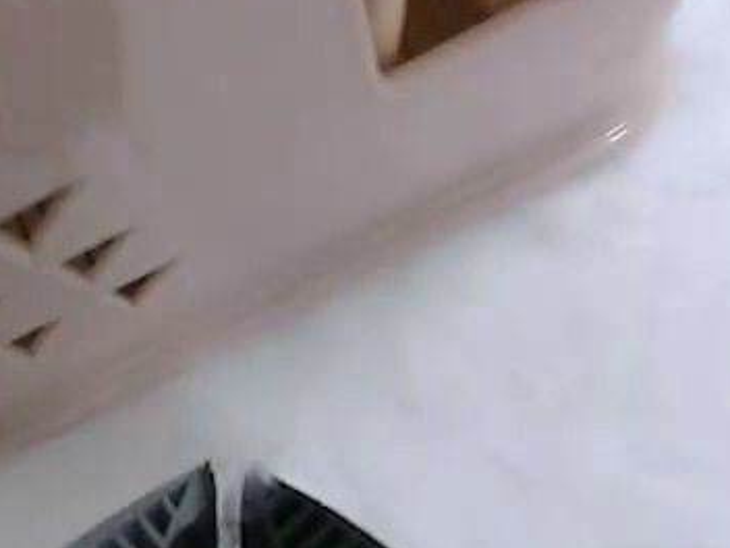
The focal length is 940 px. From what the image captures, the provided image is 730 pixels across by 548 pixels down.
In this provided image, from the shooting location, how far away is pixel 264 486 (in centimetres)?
11.9

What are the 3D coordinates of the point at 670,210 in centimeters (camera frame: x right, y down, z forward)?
(4.9, -1.0, 16.1)

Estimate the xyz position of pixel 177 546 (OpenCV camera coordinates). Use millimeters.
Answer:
(-21, 31, 106)

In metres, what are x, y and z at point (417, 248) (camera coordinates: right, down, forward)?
(0.009, -0.004, 0.158)

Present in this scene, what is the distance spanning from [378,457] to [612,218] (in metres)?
0.06

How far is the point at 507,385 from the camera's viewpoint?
157 mm

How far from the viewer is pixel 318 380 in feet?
0.52

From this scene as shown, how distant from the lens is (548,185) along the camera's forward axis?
160 millimetres

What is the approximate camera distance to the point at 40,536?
0.499 feet

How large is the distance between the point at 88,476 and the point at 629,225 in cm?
9.9

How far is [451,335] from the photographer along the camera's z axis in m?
0.16

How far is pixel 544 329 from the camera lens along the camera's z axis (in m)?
0.16

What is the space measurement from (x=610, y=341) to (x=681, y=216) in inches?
0.91

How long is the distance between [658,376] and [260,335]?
0.209ft

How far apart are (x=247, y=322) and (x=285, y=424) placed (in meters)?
0.02

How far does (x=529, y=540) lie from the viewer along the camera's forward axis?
6.02 inches

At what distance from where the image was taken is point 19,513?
0.15 metres
